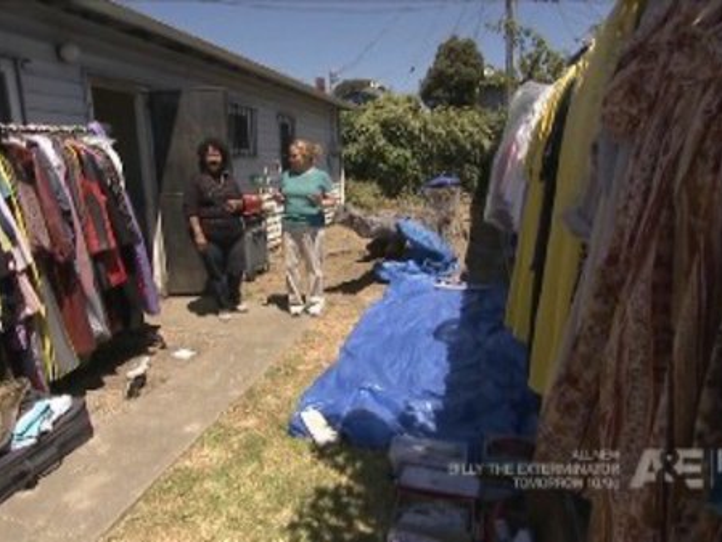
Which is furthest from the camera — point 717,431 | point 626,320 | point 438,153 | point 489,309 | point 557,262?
point 438,153

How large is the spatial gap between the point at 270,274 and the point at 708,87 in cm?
790

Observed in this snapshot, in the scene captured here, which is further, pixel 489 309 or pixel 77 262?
pixel 489 309

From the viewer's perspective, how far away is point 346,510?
130 inches

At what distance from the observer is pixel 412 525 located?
287 centimetres

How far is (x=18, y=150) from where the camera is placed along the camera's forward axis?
394cm

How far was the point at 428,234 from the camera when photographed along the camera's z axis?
8621mm

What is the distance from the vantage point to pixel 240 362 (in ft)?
17.7

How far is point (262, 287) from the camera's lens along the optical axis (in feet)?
26.4

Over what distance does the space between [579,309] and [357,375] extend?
10.4ft

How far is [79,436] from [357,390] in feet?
6.02

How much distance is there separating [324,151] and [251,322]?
9626mm

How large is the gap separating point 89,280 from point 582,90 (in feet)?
11.8

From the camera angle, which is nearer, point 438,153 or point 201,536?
point 201,536

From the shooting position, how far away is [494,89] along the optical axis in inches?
929

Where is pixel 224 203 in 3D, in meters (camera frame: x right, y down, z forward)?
(-1.38, -0.68, 6.29)

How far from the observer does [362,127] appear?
59.2 feet

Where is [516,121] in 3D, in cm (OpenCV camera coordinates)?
(104, -100, 430)

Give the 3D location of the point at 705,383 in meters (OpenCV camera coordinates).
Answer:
(0.60, 0.20, 1.15)

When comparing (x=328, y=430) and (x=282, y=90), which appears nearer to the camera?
(x=328, y=430)

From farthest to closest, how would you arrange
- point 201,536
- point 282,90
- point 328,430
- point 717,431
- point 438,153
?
1. point 438,153
2. point 282,90
3. point 328,430
4. point 201,536
5. point 717,431

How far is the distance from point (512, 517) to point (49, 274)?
128 inches

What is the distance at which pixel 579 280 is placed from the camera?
75.3 inches
